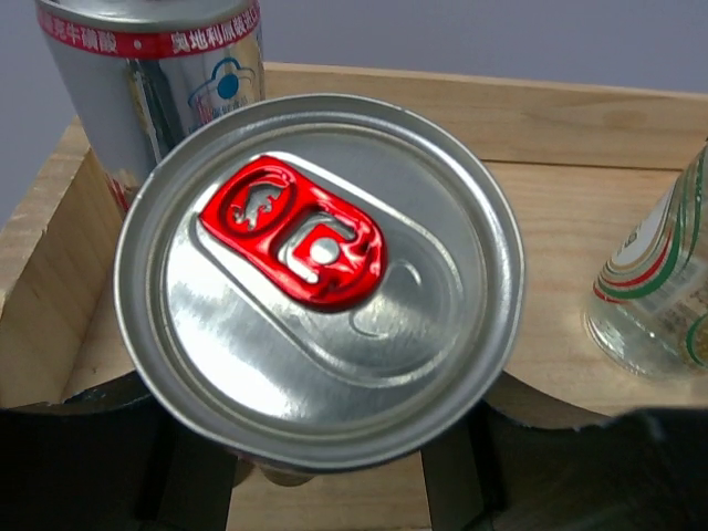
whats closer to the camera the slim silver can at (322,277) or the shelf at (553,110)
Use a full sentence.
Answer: Of the slim silver can at (322,277) and the shelf at (553,110), the shallower in depth is the slim silver can.
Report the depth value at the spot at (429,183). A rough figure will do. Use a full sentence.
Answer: The range from the camera to the spot at (429,183) is 9 centimetres.
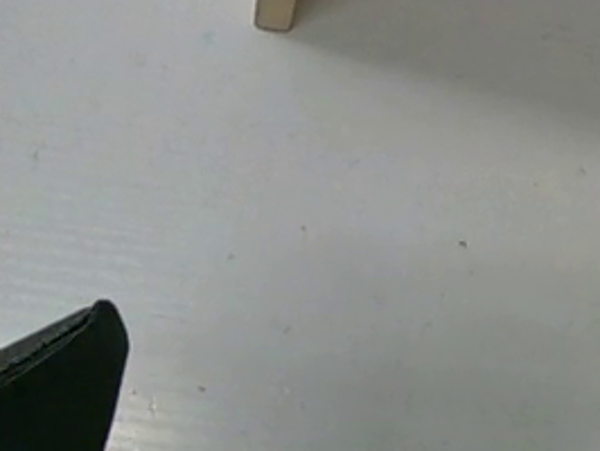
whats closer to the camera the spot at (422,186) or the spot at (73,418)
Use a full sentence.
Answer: Of the spot at (422,186) and the spot at (73,418), the shallower in depth is the spot at (73,418).
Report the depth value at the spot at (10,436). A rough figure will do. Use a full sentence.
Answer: The range from the camera to the spot at (10,436) is 11 centimetres.
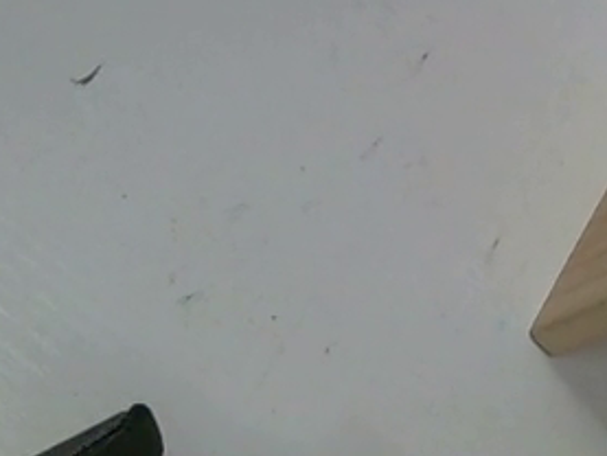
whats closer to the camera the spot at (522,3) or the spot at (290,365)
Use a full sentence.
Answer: Of the spot at (522,3) and the spot at (290,365), the shallower in depth is the spot at (290,365).
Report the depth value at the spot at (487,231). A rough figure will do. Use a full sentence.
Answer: The range from the camera to the spot at (487,231) is 35 centimetres.
